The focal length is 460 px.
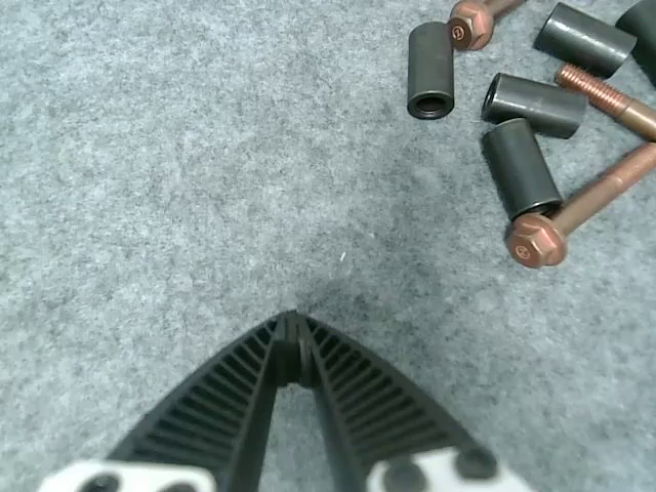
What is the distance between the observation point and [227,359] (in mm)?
112

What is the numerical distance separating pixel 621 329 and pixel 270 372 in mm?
128

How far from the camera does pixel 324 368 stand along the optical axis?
0.347 ft

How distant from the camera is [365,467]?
0.077 m

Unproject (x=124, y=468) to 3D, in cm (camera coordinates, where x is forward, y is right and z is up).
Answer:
(7.1, -3.0, -3.4)

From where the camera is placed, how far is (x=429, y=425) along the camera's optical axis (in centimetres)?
8.6

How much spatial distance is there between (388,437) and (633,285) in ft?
0.427

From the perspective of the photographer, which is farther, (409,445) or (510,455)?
(510,455)

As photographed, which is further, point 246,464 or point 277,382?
point 277,382

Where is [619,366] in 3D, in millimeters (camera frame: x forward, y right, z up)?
(160, 103, -42)

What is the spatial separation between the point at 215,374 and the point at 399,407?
0.131ft

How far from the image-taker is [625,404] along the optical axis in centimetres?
15.8

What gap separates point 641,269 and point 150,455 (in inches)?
6.70

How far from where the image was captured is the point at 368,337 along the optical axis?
16.3 cm

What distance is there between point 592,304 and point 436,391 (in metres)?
0.063

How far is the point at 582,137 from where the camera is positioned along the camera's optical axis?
0.181m

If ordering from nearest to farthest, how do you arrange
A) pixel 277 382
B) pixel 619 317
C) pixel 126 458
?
pixel 126 458
pixel 277 382
pixel 619 317

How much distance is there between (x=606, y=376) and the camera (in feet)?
0.521

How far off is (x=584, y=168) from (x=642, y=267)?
4.1 cm

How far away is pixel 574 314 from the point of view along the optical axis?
0.535ft

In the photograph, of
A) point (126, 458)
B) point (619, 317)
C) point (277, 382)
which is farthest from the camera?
point (619, 317)

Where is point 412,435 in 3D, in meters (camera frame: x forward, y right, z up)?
(0.084, 0.017, -0.034)

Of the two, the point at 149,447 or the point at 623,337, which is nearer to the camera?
the point at 149,447
